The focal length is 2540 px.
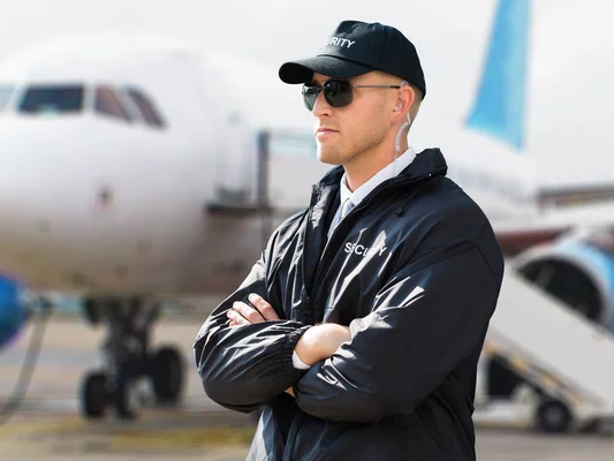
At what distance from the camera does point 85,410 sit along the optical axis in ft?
68.4

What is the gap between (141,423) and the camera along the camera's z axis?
20.4m

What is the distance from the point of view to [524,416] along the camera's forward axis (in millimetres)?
22645

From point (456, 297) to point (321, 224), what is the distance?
1.56 feet

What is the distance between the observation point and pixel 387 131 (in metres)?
4.59

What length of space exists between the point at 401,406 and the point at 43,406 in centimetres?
2122

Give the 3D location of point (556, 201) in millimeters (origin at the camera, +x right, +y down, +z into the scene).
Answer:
(3439, -404, 34976)

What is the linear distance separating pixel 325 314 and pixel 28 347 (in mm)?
59613

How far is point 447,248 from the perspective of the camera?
4.24 metres

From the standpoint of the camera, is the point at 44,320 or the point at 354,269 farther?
the point at 44,320

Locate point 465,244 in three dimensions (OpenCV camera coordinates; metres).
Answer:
(0.27, 0.02, 4.27)

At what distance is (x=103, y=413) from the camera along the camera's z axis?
2112 cm

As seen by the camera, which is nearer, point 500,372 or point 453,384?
point 453,384

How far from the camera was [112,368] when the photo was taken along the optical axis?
20.8m

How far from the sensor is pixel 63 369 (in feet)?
131

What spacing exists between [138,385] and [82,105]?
366 cm

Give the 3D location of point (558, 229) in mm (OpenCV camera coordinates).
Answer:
(2478, -6, 25083)

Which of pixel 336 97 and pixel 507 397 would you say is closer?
pixel 336 97

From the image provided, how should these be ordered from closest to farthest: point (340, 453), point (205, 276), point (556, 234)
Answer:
point (340, 453)
point (205, 276)
point (556, 234)

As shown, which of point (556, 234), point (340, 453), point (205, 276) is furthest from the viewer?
point (556, 234)

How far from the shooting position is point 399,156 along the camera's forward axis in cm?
459

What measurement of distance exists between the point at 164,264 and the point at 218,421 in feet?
8.55

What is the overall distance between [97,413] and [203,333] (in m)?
16.3
